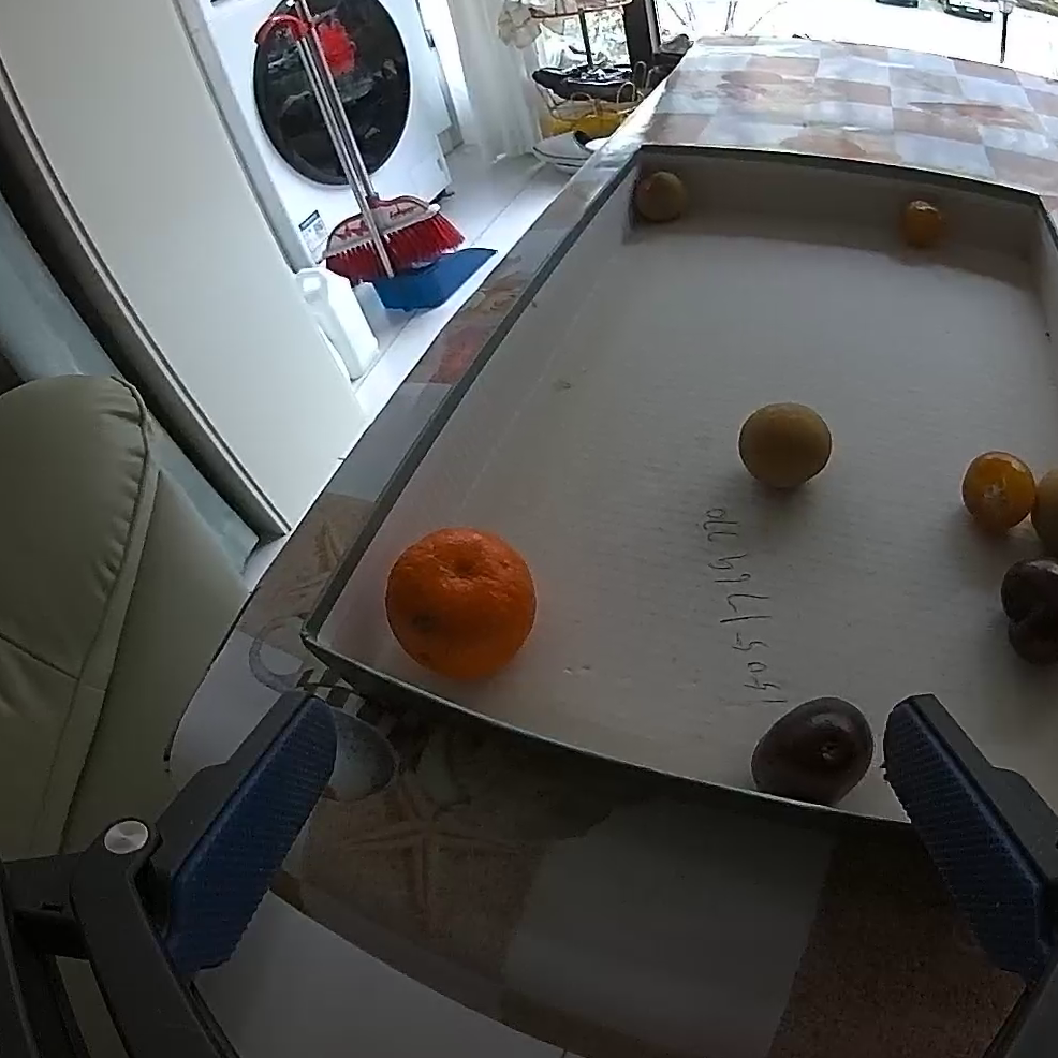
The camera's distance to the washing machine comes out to 1206 millimetres.
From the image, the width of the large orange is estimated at 38 millimetres.
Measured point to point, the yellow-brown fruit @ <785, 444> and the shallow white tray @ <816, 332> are 86 millimetres apart.
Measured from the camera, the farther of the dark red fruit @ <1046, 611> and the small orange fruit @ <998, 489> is the small orange fruit.
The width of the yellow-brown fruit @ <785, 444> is 28 millimetres.
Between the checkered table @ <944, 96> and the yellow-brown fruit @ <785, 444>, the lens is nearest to the yellow-brown fruit.
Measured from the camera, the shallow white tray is 245 millimetres away.
